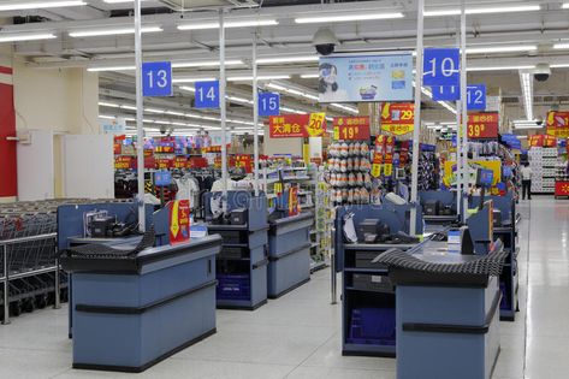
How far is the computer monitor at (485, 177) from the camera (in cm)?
964.8
